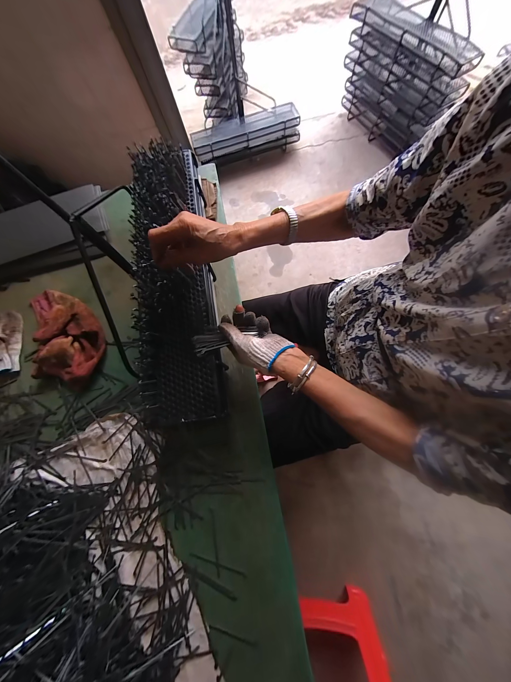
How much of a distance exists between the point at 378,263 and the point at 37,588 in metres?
1.503

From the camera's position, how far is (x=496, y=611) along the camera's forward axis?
800 millimetres

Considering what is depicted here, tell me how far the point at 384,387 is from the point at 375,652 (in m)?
0.921

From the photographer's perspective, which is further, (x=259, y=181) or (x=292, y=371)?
(x=259, y=181)

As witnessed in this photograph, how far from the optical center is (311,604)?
724 millimetres

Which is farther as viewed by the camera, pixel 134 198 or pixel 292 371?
pixel 134 198

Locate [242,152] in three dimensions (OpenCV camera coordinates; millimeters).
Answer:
(-80, -1141, 1303)

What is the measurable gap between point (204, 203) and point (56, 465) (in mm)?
690

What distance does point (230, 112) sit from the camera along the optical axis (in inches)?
51.60

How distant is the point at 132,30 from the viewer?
2.358 feet

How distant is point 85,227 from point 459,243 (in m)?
0.473

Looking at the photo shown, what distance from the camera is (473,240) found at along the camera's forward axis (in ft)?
0.612

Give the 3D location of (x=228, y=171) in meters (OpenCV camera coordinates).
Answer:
(-0.173, -1.067, 1.358)

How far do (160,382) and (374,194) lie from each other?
1.474 feet

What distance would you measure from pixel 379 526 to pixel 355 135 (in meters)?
2.115

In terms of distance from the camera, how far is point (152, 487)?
0.428m

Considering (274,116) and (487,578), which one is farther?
(274,116)

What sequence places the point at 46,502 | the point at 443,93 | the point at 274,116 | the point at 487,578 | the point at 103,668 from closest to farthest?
the point at 103,668 → the point at 46,502 → the point at 487,578 → the point at 443,93 → the point at 274,116

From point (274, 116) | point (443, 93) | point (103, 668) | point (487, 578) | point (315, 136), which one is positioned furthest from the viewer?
point (315, 136)

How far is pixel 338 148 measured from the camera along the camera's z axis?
4.473ft

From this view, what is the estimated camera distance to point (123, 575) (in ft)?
1.289

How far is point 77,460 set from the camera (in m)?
0.454

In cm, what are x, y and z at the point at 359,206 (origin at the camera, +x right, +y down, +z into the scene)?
(16.0, -20.8, 33.2)
